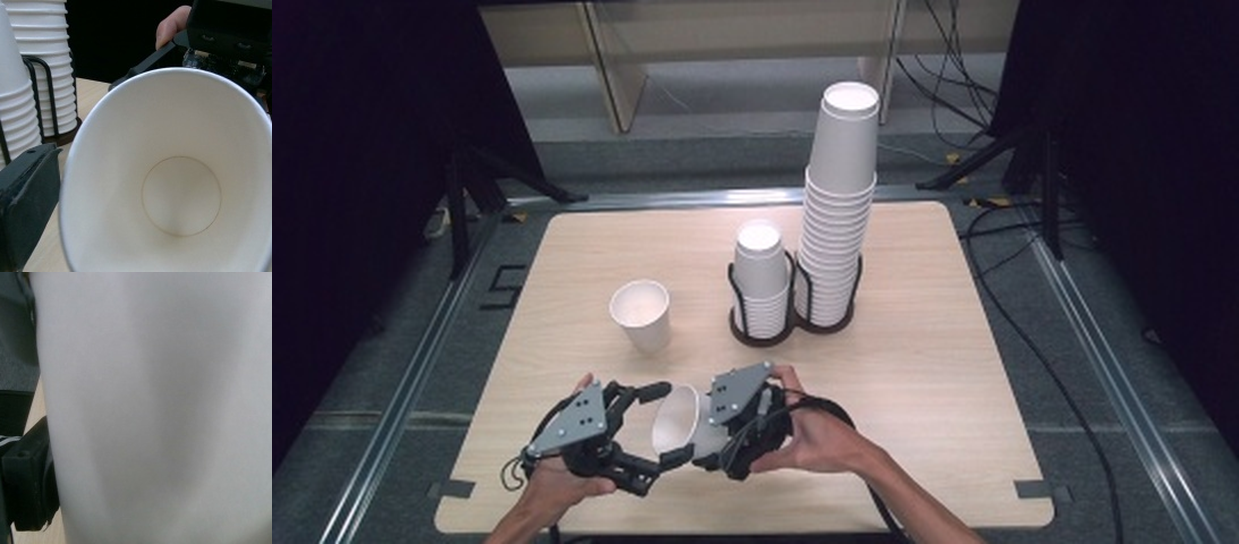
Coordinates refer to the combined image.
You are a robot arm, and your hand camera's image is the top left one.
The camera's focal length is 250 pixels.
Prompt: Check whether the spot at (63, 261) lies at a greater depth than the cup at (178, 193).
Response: Yes

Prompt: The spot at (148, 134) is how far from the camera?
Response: 10.9 cm

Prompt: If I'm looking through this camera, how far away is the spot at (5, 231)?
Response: 6.3 cm

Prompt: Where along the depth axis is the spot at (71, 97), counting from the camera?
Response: 36.8 cm

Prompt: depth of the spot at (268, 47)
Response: 12.3 cm

